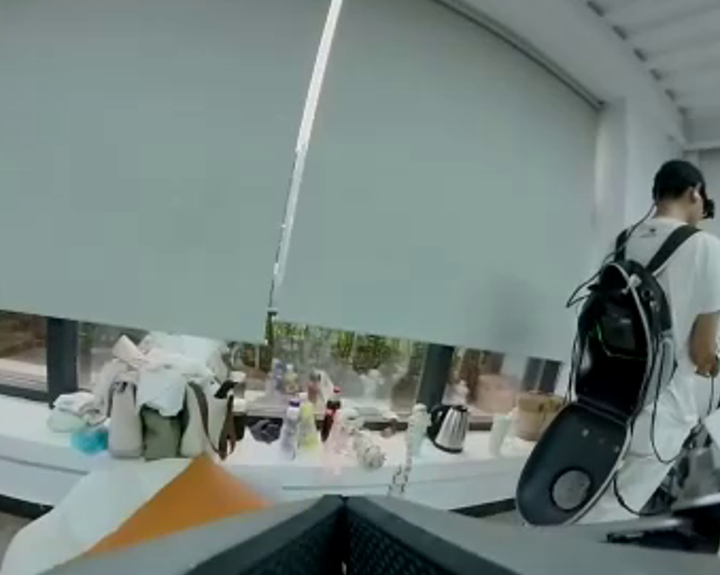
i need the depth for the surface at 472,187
146.3 cm.
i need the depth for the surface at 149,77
97.0 cm.
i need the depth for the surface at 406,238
135.5 cm.
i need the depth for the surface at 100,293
95.0 cm.
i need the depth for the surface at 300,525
7.6 cm.
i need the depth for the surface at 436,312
142.5 cm.
